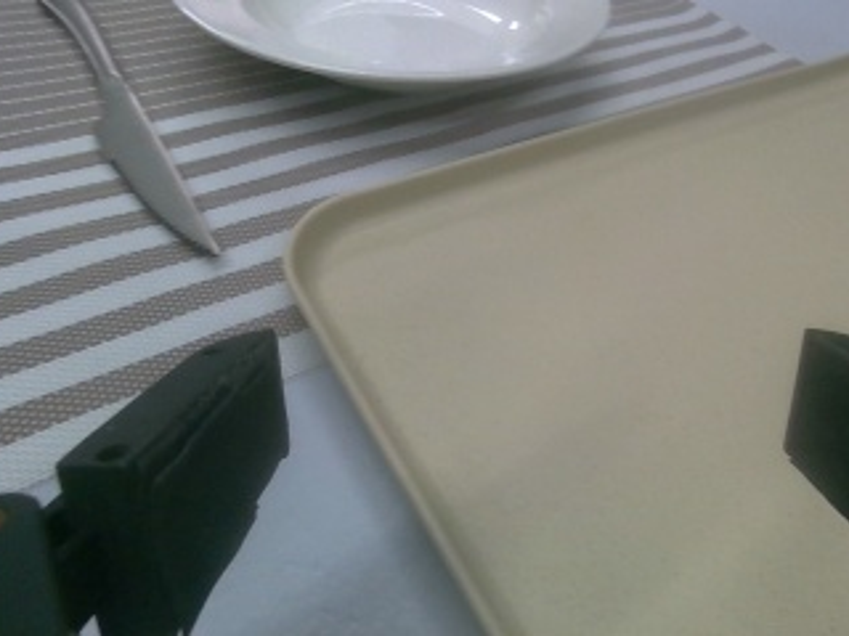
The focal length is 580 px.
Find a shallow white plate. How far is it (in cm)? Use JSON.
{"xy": [396, 46], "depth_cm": 29.6}
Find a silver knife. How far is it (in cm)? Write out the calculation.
Location: (133, 149)
Edge pixels: (102, 142), (144, 119)
Size in the image = sqrt((144 - 102)^2 + (142 - 119)^2) = 48 px
True size ≈ 1.9 cm
Depth = focal length * true size / size in the image = 580 * 1.9 / 48 = 23.0 cm
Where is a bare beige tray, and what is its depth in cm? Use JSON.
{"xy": [563, 295], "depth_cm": 19.7}
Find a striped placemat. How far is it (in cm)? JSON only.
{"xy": [72, 300], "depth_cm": 17.4}
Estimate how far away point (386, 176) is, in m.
0.231
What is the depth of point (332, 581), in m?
0.133
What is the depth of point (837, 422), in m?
0.084
